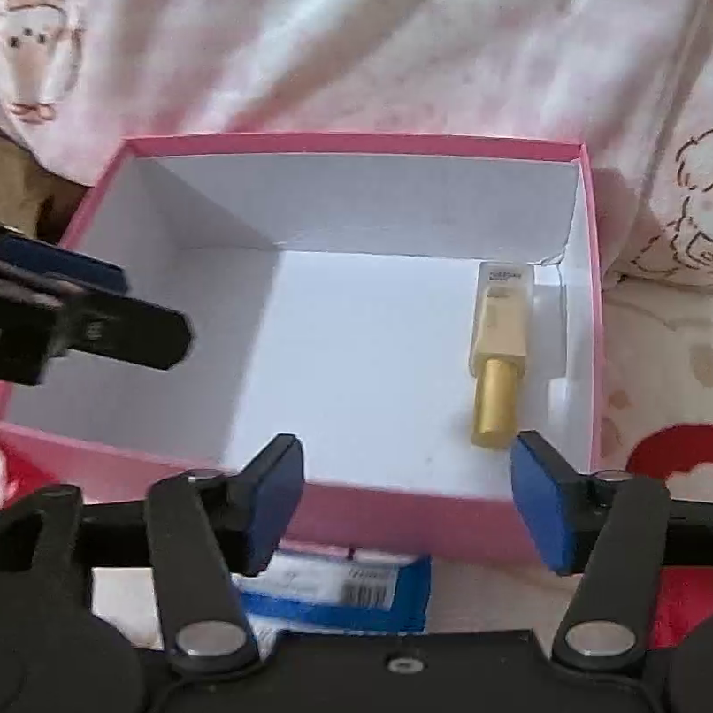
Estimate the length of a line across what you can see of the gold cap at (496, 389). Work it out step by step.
Physical size ≈ 4.8 cm
Endpoints: (493, 447), (499, 358)
Size in the image = √((499 - 493)² + (447 - 358)²) = 89 px
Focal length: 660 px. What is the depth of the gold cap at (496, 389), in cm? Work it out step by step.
Depth = focal length × physical size / size in the image = 660 × 4.8 / 89 = 35.6 cm
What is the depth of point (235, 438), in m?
0.38
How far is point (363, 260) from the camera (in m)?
0.44
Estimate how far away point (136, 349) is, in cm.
19.0
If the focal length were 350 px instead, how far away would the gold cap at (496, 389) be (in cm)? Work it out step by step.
Depth = focal length × physical size / size in the image = 350 × 4.8 / 89 = 18.9 cm
